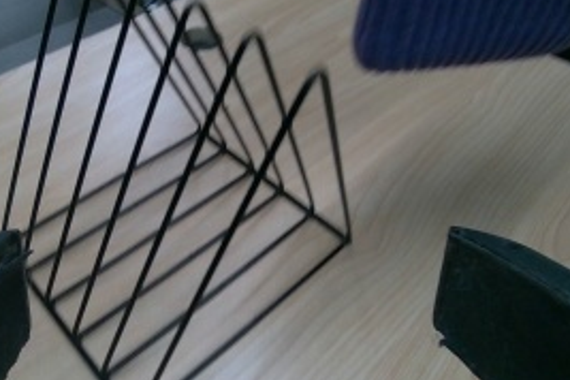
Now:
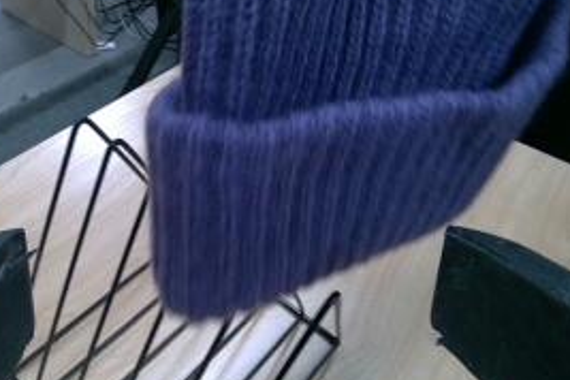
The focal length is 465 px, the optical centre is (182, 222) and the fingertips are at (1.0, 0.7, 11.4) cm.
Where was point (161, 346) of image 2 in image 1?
[178, 220]
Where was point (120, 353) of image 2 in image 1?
[140, 223]
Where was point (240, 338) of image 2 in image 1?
[252, 223]
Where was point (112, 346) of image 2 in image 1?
[131, 216]
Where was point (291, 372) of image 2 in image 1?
[294, 265]
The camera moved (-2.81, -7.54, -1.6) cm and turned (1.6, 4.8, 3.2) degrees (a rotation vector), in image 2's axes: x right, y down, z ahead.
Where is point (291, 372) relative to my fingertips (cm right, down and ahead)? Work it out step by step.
Same point in image 1: (294, 265)
Lens distortion: small
With the camera's turn undone = (294, 265) rotated by (-1.6, -4.8, -3.2) degrees = (256, 272)
Parallax in y = 272 - 372 = -100 px
Pixels from centre = 272 - 222 = 50 px
Depth = (focal length * move down - pixels from centre * move ahead) / parallax = (465 * (-7.54) - 50 * (-1.6)) / (-100) = (-3506.1 - (-80)) / (-100) = -3426.1 / (-100) = 34.3 cm
Right of the camera = (x - centre x) * depth / focal length = (291 - 182) * 34.3 / 465 = 8.0 cm
Down from the camera = (y - centre y) * depth / focal length = (372 - 222) * 34.3 / 465 = 11.1 cm
From the fingertips = (right, down, depth) - fingertips = (8.0, 11.1, 34.3) - (1.0, 0.7, 11.4) = (7.0, 10.4, 22.9) cm
Between the fingers? no
